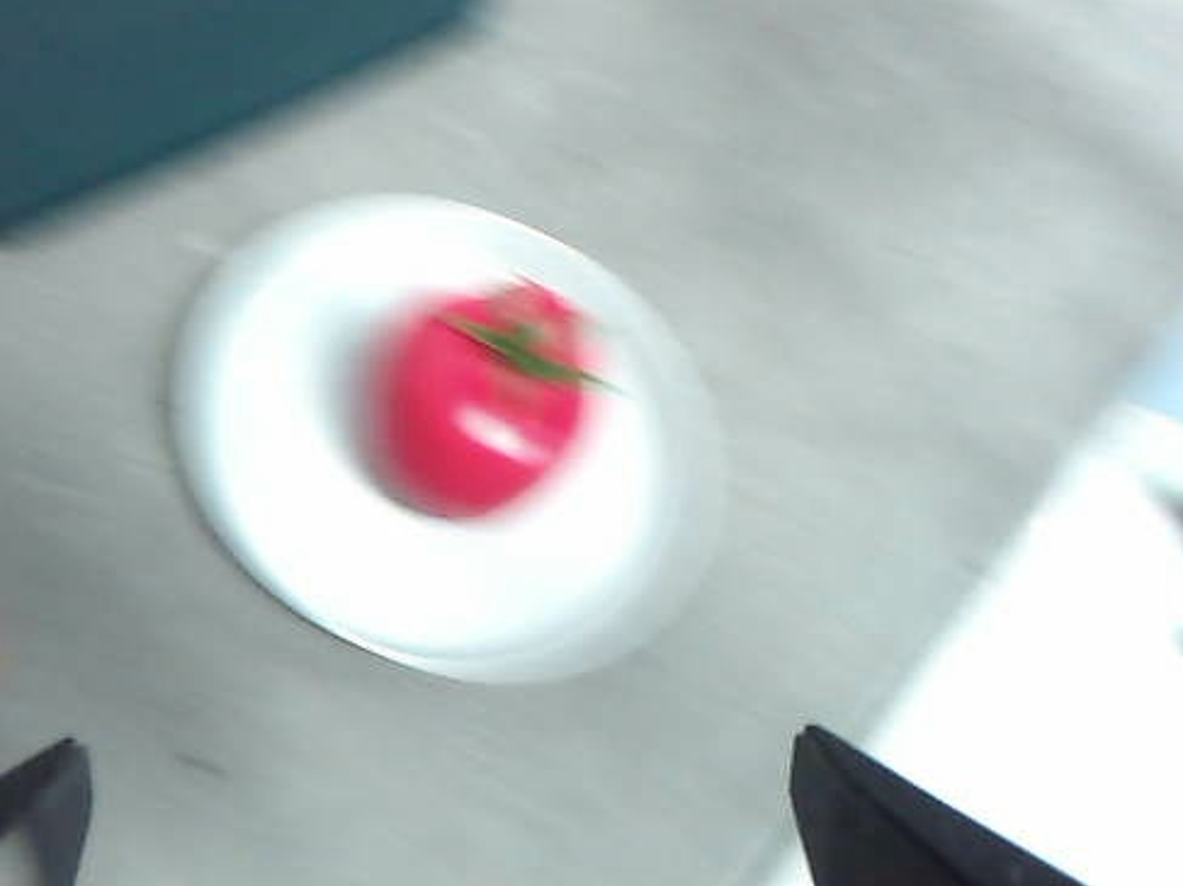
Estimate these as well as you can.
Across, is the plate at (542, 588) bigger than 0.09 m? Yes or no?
Yes.
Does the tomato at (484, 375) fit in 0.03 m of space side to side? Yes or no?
No.
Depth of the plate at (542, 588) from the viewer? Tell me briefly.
Roughly 0.385 m from the viewpoint.
